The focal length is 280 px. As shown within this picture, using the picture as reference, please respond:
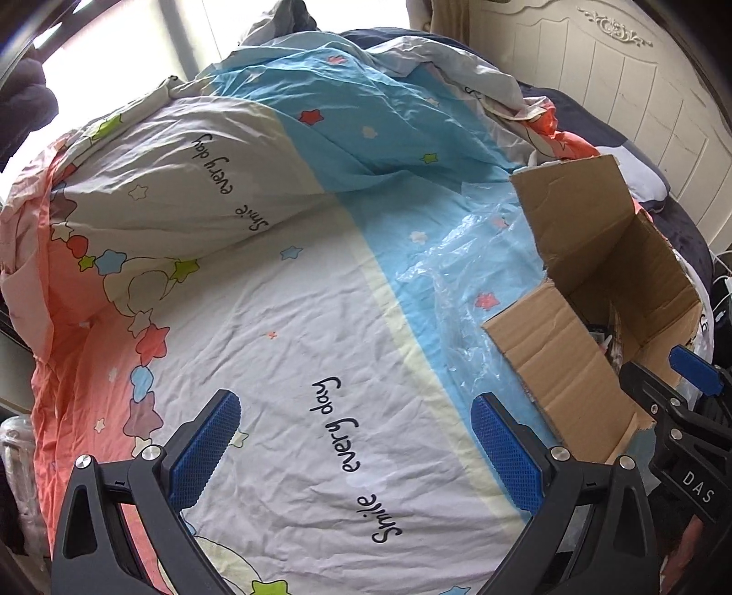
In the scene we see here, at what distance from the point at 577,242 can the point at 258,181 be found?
1.367 ft

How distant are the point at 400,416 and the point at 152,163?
0.511 metres

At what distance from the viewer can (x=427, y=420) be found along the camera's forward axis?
29.2 cm

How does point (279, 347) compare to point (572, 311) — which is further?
point (279, 347)

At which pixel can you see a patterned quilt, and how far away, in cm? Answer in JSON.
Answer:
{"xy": [256, 293], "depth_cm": 40.1}

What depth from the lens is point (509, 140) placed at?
415 mm

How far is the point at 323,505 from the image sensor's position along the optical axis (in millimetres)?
255

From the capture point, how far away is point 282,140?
0.353m

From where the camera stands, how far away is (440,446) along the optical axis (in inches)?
10.81

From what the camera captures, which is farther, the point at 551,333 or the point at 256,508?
the point at 256,508

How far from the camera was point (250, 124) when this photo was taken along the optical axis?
13.10 inches

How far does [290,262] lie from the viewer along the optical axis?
42.1cm

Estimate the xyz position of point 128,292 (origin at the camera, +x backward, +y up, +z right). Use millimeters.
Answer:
(-425, 40, -450)

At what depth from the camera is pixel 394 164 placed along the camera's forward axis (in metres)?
0.444

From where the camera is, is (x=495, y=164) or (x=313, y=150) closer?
(x=313, y=150)

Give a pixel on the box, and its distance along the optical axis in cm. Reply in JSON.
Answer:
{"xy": [589, 256], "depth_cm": 23.0}

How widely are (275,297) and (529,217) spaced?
1.091ft

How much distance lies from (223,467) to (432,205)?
50.1cm

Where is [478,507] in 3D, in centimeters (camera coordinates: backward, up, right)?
(-23.3, -21.4, 13.6)
